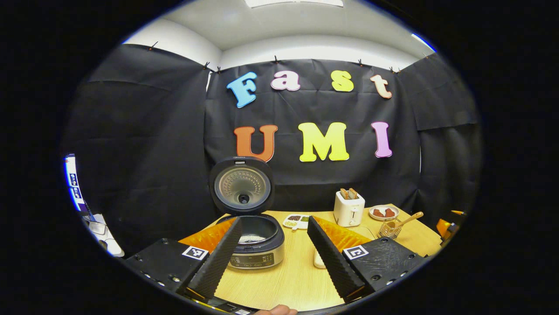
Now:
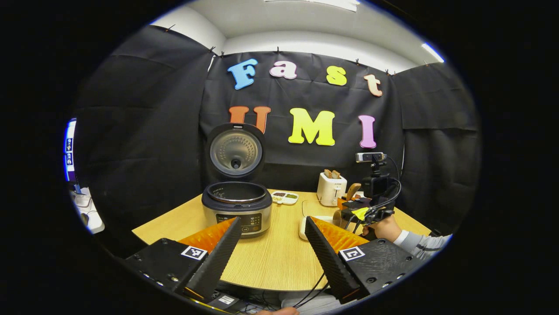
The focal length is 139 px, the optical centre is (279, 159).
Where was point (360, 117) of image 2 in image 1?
[372, 124]
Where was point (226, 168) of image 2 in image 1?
[234, 203]
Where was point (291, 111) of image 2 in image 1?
[300, 127]
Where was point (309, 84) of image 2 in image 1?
[315, 94]
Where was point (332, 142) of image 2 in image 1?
[346, 156]
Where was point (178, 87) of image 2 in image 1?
[177, 111]
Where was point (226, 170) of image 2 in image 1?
[234, 205]
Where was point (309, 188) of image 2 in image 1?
[326, 207]
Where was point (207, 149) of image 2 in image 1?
[212, 183]
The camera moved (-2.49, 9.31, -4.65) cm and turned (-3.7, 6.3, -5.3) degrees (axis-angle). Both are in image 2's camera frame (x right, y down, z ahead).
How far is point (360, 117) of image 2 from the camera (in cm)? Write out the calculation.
Same point in image 1: (372, 124)
Lens distortion: too large to triangulate
Estimated depth ≈ 84.8 cm
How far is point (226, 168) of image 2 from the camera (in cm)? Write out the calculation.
Same point in image 1: (234, 203)
Lens distortion: too large to triangulate
Estimated depth ≈ 49.6 cm
